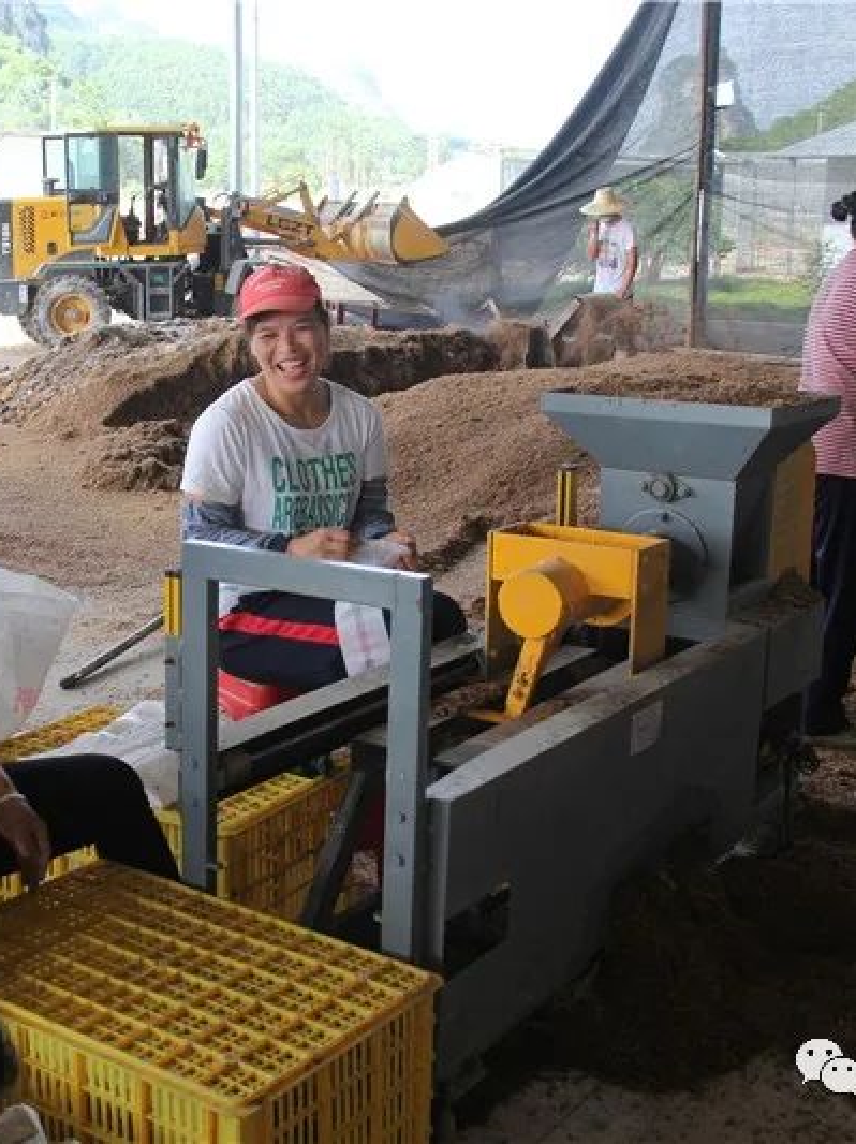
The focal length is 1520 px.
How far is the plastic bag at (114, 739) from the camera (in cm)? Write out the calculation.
Edges: (31, 757), (177, 758)
Actual span ~ 29.6 cm
Span in the image = sqrt((177 - 31)**2 + (758 - 757)**2) = 146 px
Depth = focal length * actual span / span in the image = 1520 * 29.6 / 146 = 308.2 cm
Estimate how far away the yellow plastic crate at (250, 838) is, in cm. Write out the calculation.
Edges: (158, 814), (336, 813)
Actual span ~ 32.4 cm
Span in the image = sqrt((336 - 158)**2 + (814 - 813)**2) = 178 px
Depth = focal length * actual span / span in the image = 1520 * 32.4 / 178 = 276.7 cm
